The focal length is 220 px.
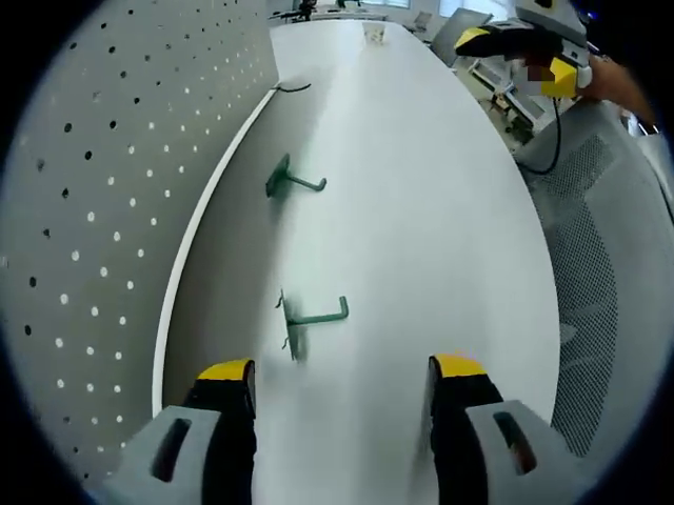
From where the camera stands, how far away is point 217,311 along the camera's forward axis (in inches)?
5.69

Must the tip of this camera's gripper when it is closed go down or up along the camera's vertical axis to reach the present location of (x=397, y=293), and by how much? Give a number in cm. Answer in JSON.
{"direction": "up", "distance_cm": 2.6}

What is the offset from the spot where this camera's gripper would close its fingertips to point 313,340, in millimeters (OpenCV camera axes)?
(-15, 4, 13)

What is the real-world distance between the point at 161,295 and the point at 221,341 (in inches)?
2.55

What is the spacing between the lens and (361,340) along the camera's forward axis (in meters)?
0.136

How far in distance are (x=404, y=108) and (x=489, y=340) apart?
0.938 feet

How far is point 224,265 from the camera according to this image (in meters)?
0.159

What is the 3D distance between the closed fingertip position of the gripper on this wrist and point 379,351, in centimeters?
3.1

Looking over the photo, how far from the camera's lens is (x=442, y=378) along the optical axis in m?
0.076

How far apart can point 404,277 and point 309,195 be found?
0.338 feet

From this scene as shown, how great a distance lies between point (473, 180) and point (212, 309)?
266 millimetres

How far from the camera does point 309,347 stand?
0.135 m

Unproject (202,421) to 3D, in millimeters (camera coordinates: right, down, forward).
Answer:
(-45, 54, 48)

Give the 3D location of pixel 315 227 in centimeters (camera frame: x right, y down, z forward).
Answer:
(-1.9, -2.2, 17.0)

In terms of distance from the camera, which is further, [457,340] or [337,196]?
[337,196]

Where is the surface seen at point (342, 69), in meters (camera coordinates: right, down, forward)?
(0.005, -0.354, 0.312)

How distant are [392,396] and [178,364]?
0.161m

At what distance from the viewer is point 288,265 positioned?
0.519ft

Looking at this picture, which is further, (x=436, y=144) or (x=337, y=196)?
(x=436, y=144)

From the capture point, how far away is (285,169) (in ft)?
0.608

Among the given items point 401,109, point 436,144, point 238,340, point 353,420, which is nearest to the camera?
point 353,420

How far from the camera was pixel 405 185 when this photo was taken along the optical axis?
18.6 centimetres

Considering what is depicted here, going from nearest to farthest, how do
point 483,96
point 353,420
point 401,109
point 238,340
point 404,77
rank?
point 353,420 → point 238,340 → point 401,109 → point 404,77 → point 483,96

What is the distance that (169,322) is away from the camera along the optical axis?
5.42 inches

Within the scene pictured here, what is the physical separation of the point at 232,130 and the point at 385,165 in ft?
0.576

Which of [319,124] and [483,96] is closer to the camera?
[319,124]

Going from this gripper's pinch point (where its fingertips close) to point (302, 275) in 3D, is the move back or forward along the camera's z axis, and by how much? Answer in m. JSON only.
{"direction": "forward", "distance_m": 0.031}
